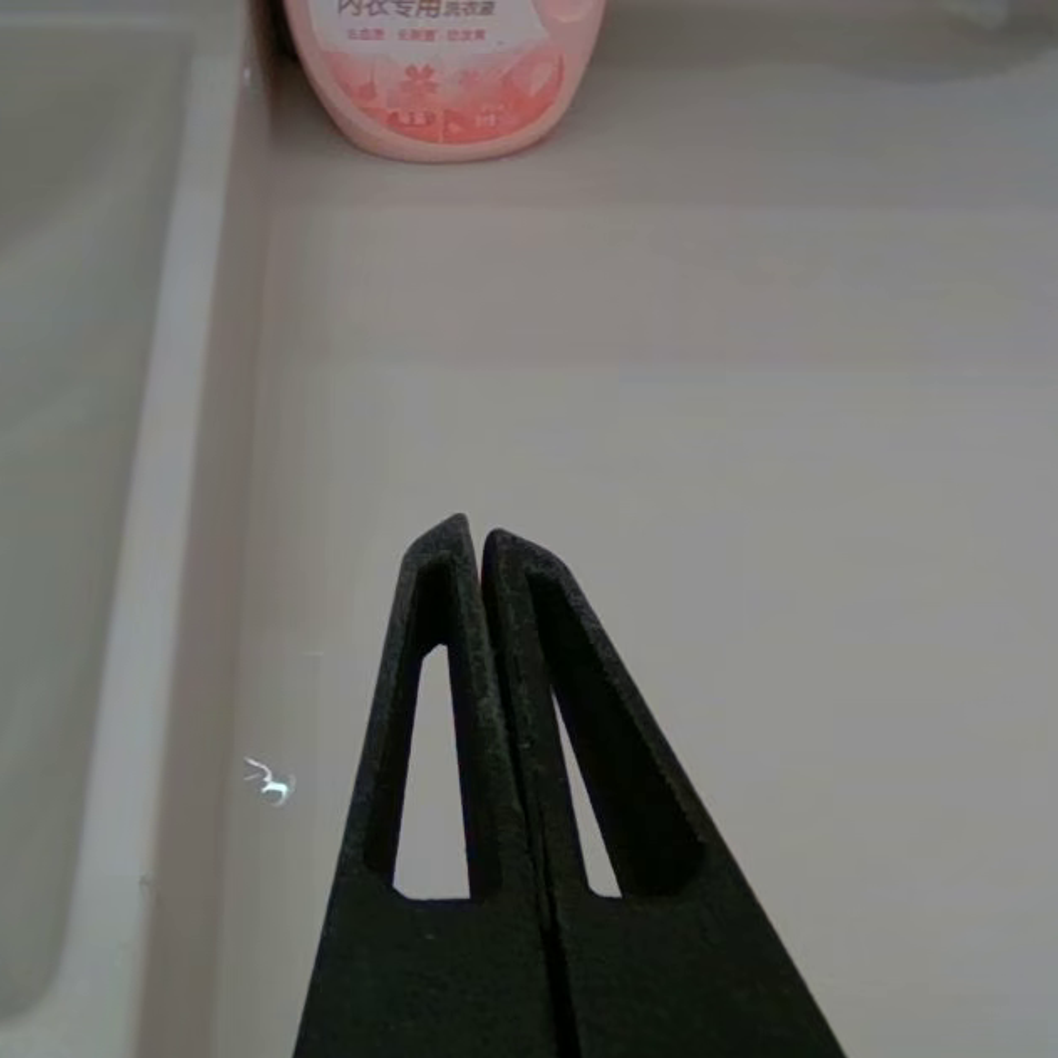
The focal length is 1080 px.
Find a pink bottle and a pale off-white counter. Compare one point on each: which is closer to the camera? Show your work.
Pink bottle: at (446, 67), depth: about 36.2 cm
Pale off-white counter: at (839, 503), depth: about 32.0 cm
Depths: 32.0 < 36.2
Closer to the camera: pale off-white counter
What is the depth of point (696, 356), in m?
0.349
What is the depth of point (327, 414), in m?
0.338
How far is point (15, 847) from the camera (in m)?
0.290
